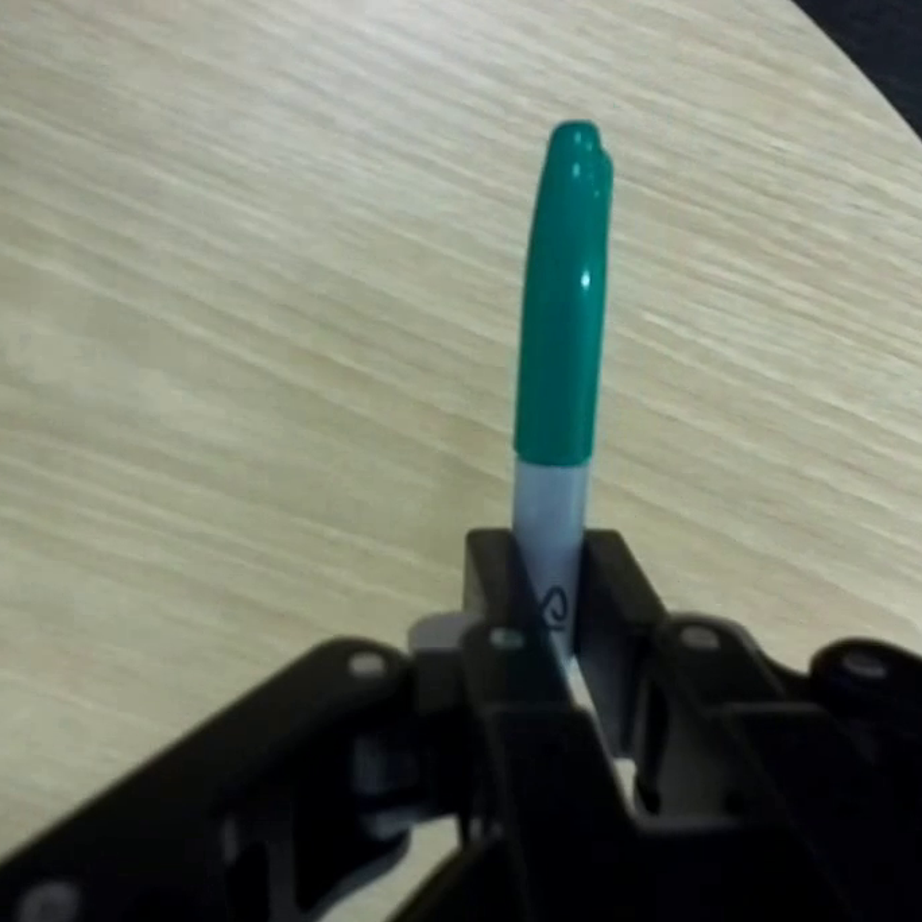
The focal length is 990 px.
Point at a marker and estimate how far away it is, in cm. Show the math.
Location: (573, 204)
Edge pixels: (518, 388), (597, 393)
Apparent size = √((597 - 518)² + (393 - 388)²) = 79 px
Actual size ≈ 1.2 cm
Depth = focal length · actual size / apparent size = 990 · 1.2 / 79 = 15.0 cm
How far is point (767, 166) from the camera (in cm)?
25.7
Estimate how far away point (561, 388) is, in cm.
15.0
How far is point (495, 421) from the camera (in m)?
0.269
